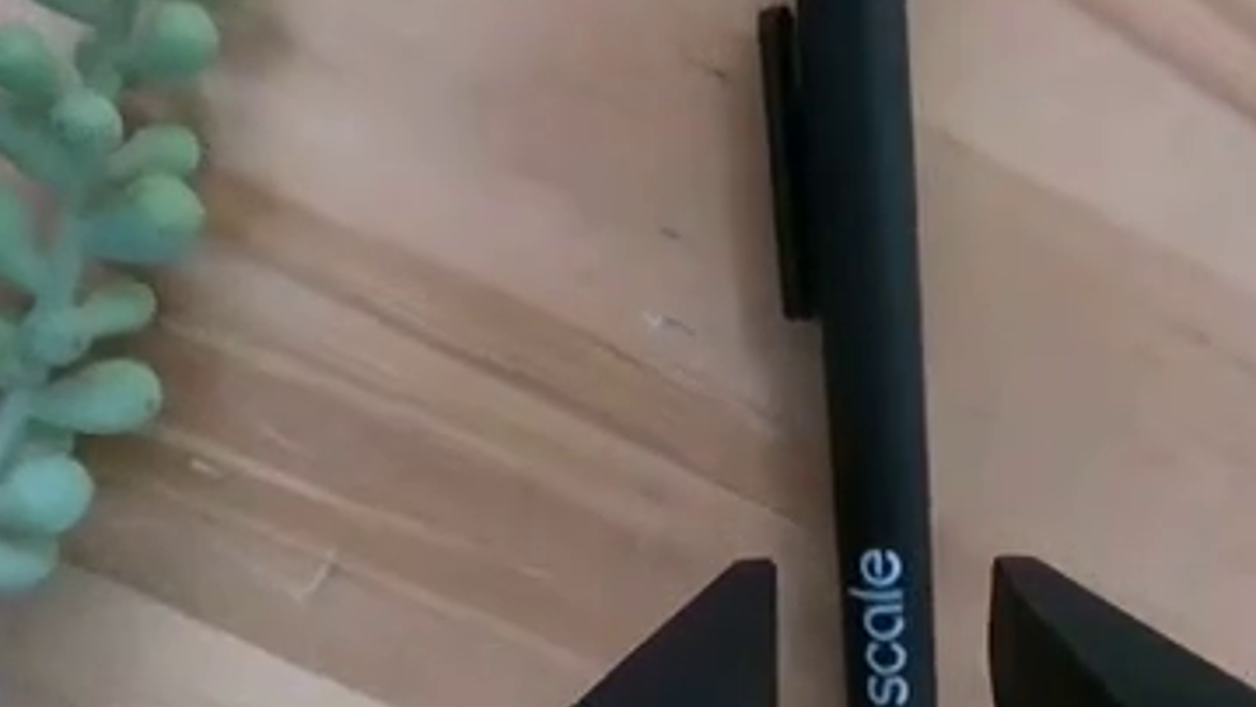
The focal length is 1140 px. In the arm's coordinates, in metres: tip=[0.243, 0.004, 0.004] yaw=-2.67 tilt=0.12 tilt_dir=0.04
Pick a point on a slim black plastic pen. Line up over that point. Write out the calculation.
Slim black plastic pen: pixel (865, 376)
Going straight down, the gripper lands at: (902, 571)
Offset right in the picture ≈ -0.004 m
Offset up in the picture ≈ 0.020 m
Picture right, in the arm's axes = (cos(yaw), sin(yaw)) = (cos(-2.67), sin(-2.67)) = (-0.891, -0.454)
Picture up, in the arm's axes = (-sin(yaw), cos(yaw)) = (0.454, -0.891)
Move = offset right × picture right + offset up × picture up = -0.004 × (-0.891, -0.454) + 0.020 × (0.454, -0.891) = (0.013, -0.016) m
New position = tip + move = (0.243, 0.004) + (0.013, -0.016) = (0.256, -0.012) m
Distance to move = √(0.013² + (-0.016)²) = 0.021 m
Lined up before the move (within 0.02 m)? 0.021 ≥ 0.02, so no
